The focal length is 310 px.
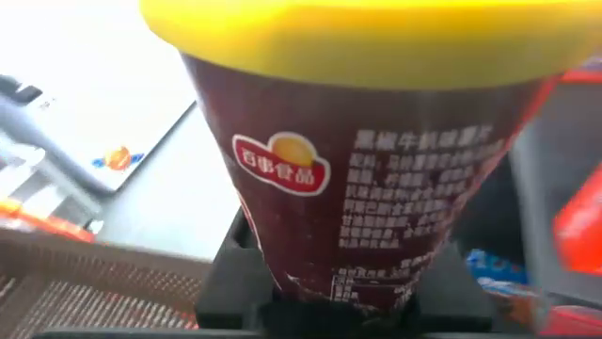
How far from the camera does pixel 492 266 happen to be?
0.556 m

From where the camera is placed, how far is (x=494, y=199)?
1.867ft

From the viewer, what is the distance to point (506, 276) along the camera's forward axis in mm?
538

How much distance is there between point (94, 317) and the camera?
36.1cm
